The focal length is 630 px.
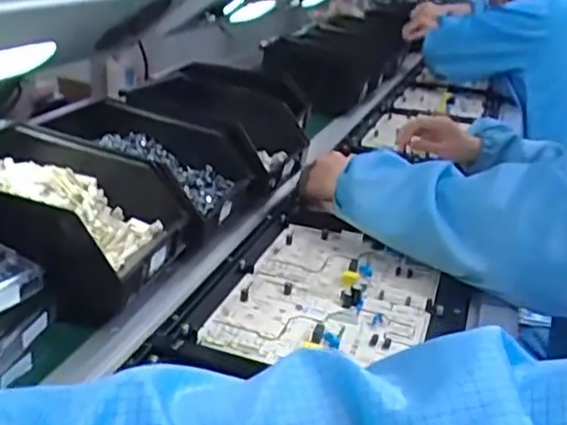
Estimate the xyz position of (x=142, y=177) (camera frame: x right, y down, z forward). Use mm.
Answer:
(-146, -37, 643)

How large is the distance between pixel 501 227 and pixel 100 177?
405mm

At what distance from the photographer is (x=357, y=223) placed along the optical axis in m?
0.75

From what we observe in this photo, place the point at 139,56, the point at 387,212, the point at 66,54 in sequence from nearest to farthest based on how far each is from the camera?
the point at 387,212
the point at 66,54
the point at 139,56

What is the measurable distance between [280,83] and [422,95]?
601 mm

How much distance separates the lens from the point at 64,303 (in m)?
0.54

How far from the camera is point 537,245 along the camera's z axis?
608mm

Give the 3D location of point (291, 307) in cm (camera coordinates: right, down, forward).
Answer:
(0.8, 9.6, 64.2)

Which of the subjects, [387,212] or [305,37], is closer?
[387,212]

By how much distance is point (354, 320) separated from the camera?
2.063 ft

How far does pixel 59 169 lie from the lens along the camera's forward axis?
655 mm

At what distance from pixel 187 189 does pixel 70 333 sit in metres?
0.25

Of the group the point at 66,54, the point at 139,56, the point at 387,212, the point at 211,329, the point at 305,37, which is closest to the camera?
the point at 211,329

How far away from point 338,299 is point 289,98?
1.554 ft

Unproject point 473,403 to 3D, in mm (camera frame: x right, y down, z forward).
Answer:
(65, 66, 222)

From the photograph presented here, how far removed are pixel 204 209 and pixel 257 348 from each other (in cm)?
17.8

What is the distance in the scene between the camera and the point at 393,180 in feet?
2.35

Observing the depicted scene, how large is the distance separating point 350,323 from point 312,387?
36.5cm

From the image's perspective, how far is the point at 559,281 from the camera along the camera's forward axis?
62.3 cm

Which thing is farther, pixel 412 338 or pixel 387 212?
pixel 387 212

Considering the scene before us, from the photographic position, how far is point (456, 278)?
2.205 feet

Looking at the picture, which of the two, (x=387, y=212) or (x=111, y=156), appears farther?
(x=387, y=212)

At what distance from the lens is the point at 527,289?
633mm
